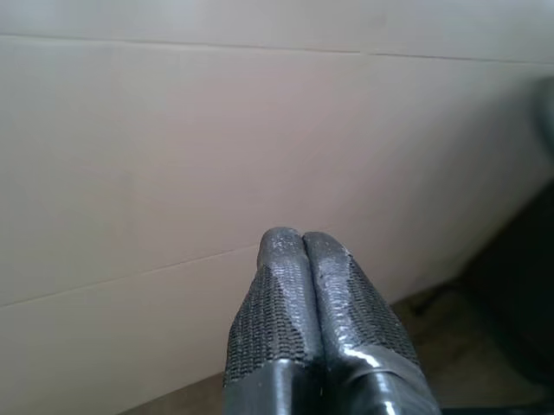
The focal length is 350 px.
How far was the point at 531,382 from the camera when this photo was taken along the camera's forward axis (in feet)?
2.940

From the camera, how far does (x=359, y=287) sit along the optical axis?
66mm

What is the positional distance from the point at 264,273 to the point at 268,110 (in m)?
0.217

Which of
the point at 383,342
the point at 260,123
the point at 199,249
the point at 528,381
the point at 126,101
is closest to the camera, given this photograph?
the point at 383,342

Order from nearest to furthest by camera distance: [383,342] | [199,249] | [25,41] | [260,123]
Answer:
1. [383,342]
2. [25,41]
3. [260,123]
4. [199,249]

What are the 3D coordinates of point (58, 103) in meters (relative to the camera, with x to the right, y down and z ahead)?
(-0.136, -0.064, 0.215)

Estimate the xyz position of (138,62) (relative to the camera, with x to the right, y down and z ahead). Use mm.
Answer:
(-85, -88, 212)

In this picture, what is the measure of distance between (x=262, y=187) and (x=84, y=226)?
15.6 centimetres

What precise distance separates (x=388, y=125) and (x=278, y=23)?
0.566 feet

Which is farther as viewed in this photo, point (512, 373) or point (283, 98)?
point (512, 373)

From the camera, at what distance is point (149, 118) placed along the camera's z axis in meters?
0.242

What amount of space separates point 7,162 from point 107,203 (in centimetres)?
7.2

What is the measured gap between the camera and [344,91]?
28.7 cm

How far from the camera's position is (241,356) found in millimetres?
59

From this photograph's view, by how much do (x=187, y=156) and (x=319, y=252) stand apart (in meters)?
0.220

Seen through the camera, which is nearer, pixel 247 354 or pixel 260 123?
pixel 247 354

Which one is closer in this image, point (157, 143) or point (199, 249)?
point (157, 143)

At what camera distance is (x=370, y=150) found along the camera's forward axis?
0.363 m

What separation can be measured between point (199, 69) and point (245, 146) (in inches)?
2.95

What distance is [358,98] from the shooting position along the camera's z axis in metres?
0.301

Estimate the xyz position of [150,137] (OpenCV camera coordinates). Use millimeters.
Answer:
(-93, -50, 253)

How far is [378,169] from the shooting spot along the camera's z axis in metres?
0.396

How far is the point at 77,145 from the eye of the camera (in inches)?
9.44
